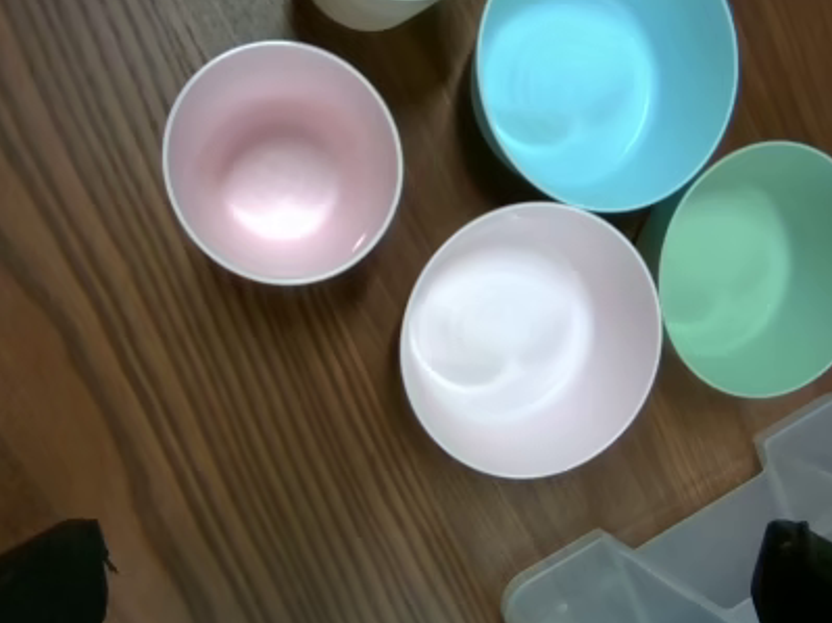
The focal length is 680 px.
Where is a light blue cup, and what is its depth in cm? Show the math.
Position in the image: (607, 55)
Opposite edges: (476, 75), (737, 75)
Size in the image = 737 - 476 = 261 px
Physical size ~ 11.4 cm
Depth = focal length * physical size / size in the image = 680 * 11.4 / 261 = 29.7 cm
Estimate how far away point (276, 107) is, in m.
0.28
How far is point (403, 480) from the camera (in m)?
0.33
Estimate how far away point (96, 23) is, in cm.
27.2
